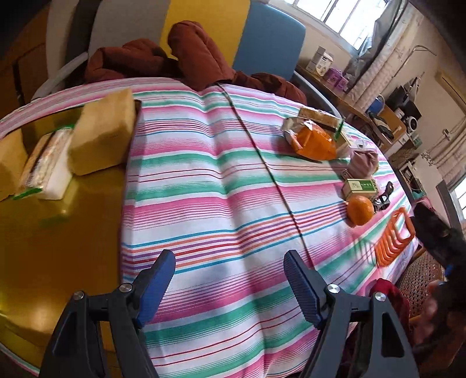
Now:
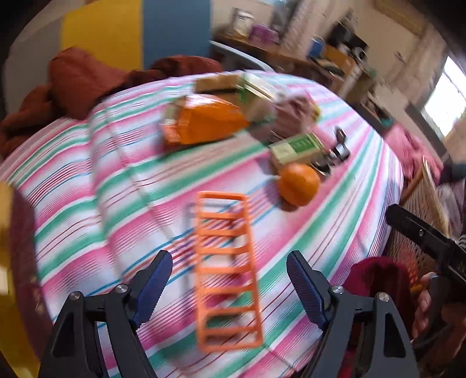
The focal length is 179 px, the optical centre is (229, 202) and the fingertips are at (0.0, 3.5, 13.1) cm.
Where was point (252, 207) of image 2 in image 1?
[331, 214]
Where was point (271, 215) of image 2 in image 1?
[340, 224]
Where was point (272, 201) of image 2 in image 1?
[342, 215]
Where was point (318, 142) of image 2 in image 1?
[376, 188]
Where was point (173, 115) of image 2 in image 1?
[296, 129]
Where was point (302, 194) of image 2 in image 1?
[363, 216]
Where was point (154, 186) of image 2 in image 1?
[276, 172]
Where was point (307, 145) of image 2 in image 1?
[370, 187]
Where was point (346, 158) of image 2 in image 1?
[386, 206]
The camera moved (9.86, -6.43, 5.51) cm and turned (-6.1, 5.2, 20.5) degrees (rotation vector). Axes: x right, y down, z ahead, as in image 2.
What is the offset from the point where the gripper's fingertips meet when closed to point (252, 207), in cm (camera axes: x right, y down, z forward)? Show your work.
In image 1: (331, 214)
Lens distortion: too large to triangulate
Estimated depth: about 19.3 cm
Right of the camera = (x - centre x) * depth / focal length = (252 - 229) * 19.3 / 179 = 2.5 cm
Down from the camera = (y - centre y) * depth / focal length = (207 - 202) * 19.3 / 179 = 0.5 cm
From the fingertips = (right, down, depth) - fingertips = (2.5, 0.5, 19.3) - (0.0, 3.5, 13.1) = (2.5, -3.0, 6.2) cm
If I closed now, would that point be between the fingertips? no
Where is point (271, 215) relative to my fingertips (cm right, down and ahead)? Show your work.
In image 1: (340, 224)
Lens distortion: too large to triangulate
Estimated depth: about 19.3 cm
Right of the camera = (x - centre x) * depth / focal length = (271 - 229) * 19.3 / 179 = 4.5 cm
Down from the camera = (y - centre y) * depth / focal length = (215 - 202) * 19.3 / 179 = 1.4 cm
From the fingertips = (right, down, depth) - fingertips = (4.5, 1.4, 19.3) - (0.0, 3.5, 13.1) = (4.5, -2.1, 6.2) cm
If I closed now, would that point be between the fingertips? no
